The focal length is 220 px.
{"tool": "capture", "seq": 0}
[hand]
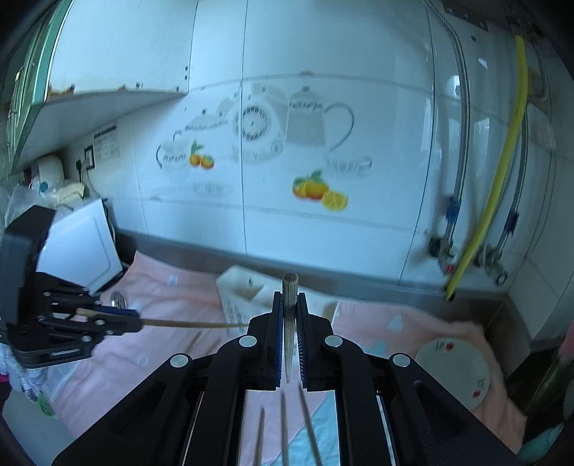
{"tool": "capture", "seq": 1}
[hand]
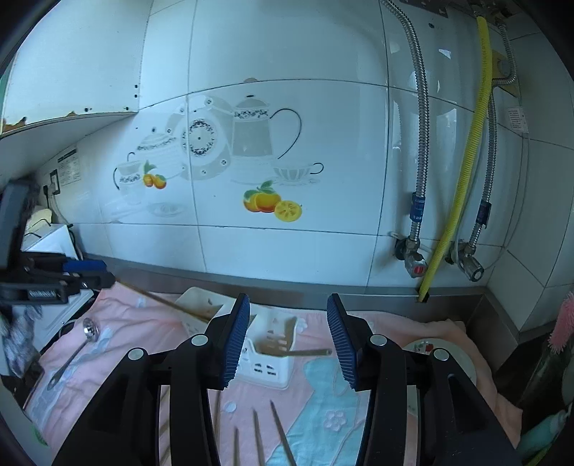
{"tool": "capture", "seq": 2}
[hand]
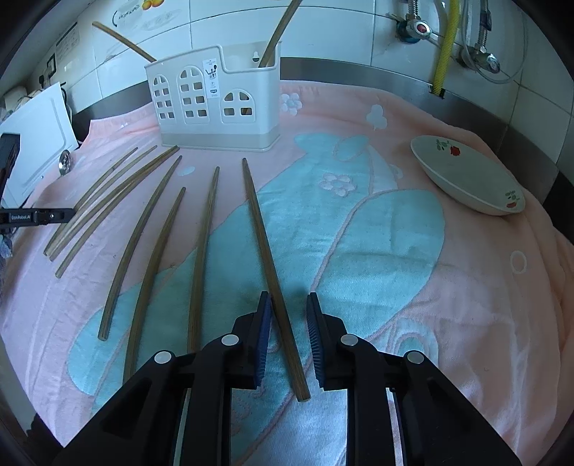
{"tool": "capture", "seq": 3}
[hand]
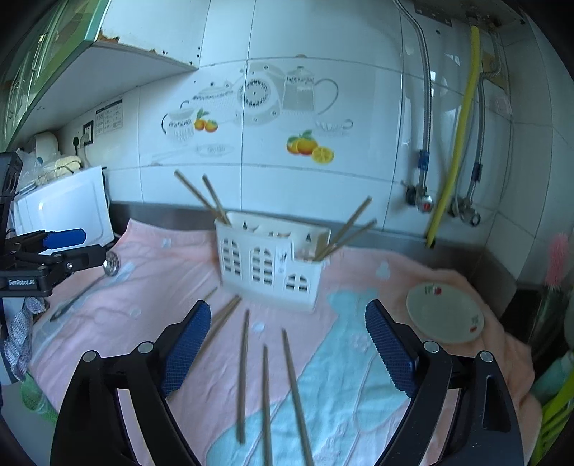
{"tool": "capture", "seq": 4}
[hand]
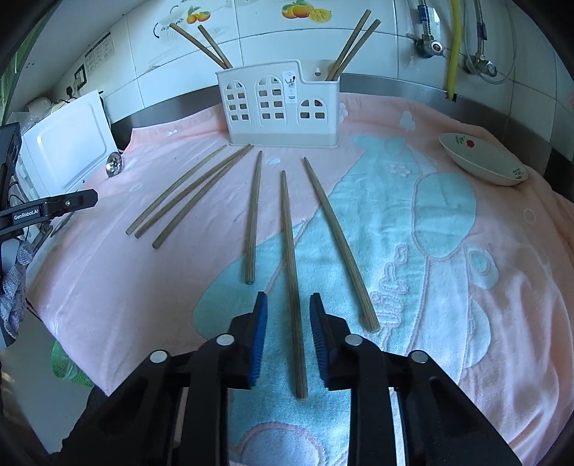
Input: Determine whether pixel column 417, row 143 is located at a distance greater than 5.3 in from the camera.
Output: Yes
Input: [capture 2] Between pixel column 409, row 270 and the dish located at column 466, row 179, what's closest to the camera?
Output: Pixel column 409, row 270
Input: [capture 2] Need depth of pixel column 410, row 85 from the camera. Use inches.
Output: Around 9.8 in
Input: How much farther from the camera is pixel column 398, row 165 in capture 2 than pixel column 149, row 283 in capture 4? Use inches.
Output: 3.3 in
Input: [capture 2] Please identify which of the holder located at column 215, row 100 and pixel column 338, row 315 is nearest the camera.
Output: Pixel column 338, row 315
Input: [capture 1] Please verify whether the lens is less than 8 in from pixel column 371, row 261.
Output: No
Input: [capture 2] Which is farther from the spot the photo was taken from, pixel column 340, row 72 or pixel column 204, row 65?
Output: Pixel column 340, row 72
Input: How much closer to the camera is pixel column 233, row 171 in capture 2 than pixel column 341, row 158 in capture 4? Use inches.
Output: 2.4 in
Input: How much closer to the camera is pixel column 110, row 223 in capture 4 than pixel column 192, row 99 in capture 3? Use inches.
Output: 6.7 in
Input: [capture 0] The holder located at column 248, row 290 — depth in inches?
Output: Around 15.0 in
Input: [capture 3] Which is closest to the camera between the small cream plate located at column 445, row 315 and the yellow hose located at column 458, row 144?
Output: The yellow hose
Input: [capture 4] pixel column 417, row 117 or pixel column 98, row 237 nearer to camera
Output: Pixel column 98, row 237
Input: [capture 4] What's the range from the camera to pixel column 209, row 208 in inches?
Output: Around 8.9 in
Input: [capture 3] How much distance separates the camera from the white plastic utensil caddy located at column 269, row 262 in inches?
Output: Around 14.1 in
